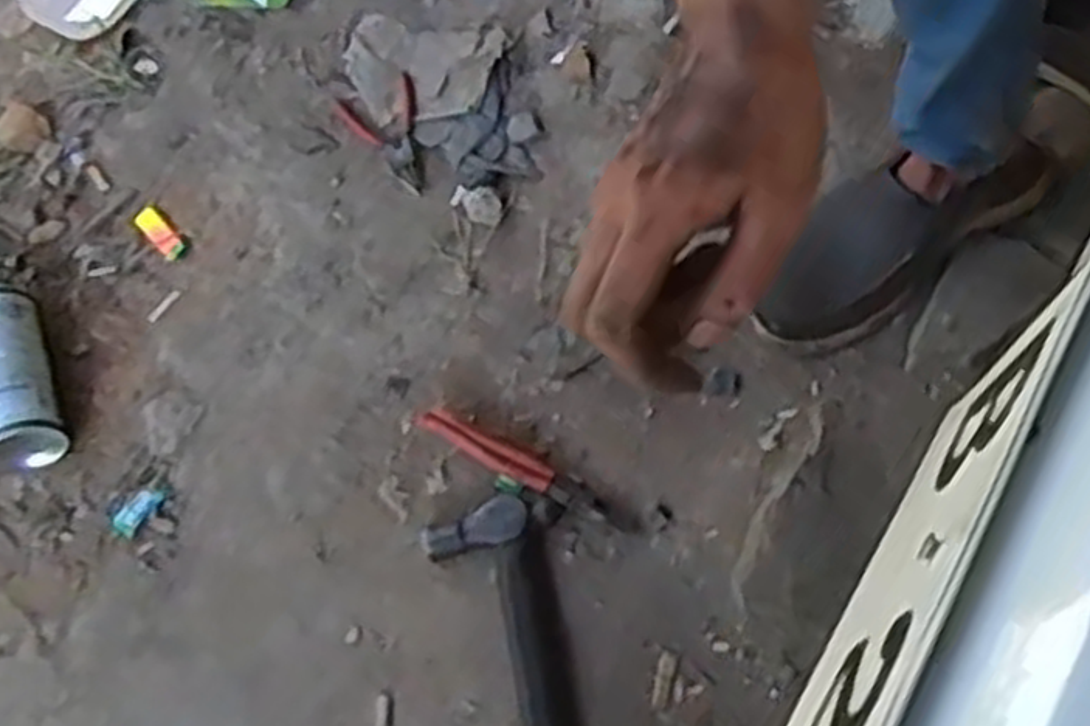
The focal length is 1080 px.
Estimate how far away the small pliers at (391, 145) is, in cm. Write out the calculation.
Opposite edges: (335, 98), (421, 195)
Real size across the line of sight ≈ 13.1 cm
Size in pixels = √((421 − 335)² + (195 − 98)²) = 130 px
Depth = focal length × real size / size in pixels = 1080 × 13.1 / 130 = 108.8 cm
